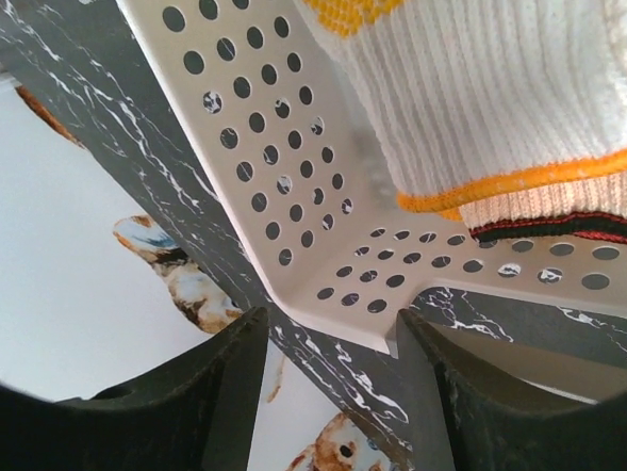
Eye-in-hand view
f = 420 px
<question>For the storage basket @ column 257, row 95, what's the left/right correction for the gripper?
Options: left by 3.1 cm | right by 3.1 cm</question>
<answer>left by 3.1 cm</answer>
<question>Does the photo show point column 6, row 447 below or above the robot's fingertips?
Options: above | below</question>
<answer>below</answer>
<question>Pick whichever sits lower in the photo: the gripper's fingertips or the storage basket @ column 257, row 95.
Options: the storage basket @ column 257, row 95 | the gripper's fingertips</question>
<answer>the gripper's fingertips</answer>
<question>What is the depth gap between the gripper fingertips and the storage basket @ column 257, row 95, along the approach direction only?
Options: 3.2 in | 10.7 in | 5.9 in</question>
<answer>3.2 in</answer>
